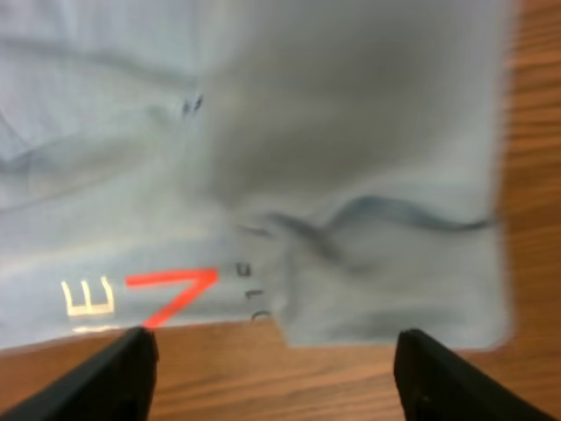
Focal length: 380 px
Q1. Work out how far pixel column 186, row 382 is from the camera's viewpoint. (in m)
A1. 0.25m

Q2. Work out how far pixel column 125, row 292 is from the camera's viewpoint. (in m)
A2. 0.23m

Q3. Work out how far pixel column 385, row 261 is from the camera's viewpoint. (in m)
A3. 0.20m

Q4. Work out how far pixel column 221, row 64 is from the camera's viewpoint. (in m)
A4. 0.18m

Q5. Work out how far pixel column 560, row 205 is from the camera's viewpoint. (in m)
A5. 0.19m

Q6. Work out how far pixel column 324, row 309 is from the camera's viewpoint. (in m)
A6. 0.22m

